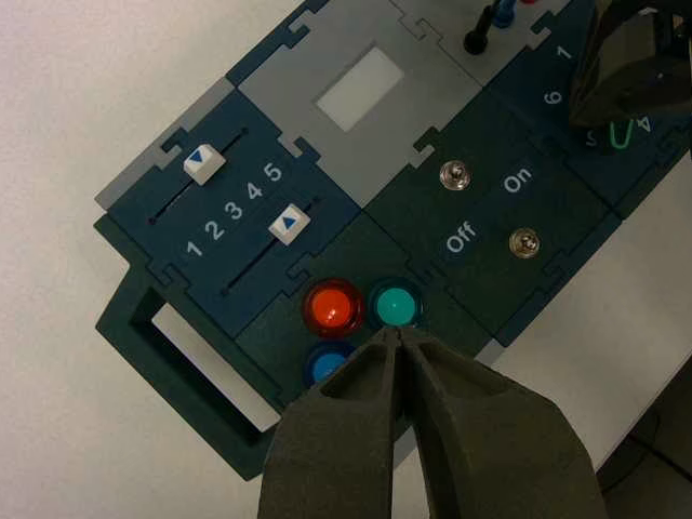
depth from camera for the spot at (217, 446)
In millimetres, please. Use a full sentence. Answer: In camera coordinates, the spot at (217, 446) has a depth of 246 millimetres.
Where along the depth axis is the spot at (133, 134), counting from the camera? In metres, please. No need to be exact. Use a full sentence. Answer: In camera coordinates, the spot at (133, 134) has a depth of 0.35 metres.
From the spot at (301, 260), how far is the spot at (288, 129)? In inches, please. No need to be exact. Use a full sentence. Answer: The direct distance between the spot at (301, 260) and the spot at (288, 129) works out to 3 inches.
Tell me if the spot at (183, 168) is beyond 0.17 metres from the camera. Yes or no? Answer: yes
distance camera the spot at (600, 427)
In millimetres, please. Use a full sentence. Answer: In this image, the depth of the spot at (600, 427) is roughly 322 millimetres.
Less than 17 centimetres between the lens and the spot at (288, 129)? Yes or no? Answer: no
